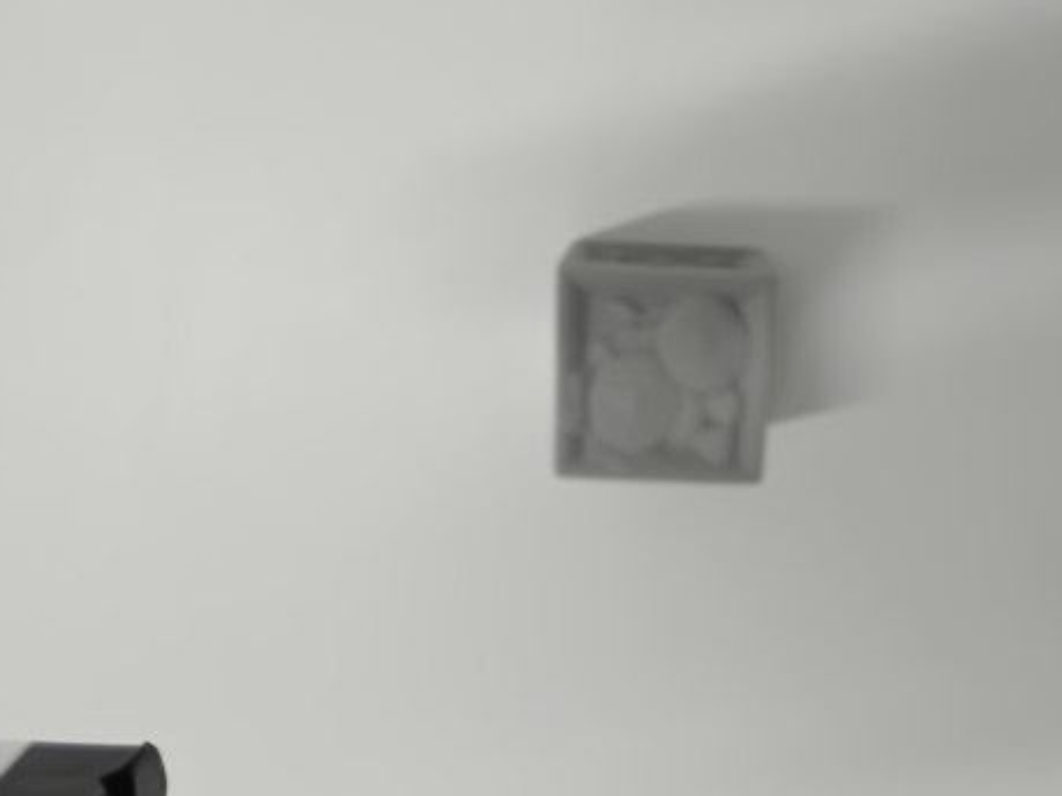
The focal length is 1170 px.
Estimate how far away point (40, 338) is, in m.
0.341
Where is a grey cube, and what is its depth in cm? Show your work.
Location: (667, 325)
Opposite edges: (558, 355), (768, 366)
Apparent span = sqrt((768 - 558)**2 + (366 - 355)**2) = 210 px
Real span ~ 5.2 cm
Distance from the camera = focal length * real span / apparent span = 1170 * 5.2 / 210 = 29.0 cm
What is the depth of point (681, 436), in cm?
29.6
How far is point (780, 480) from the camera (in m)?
0.352
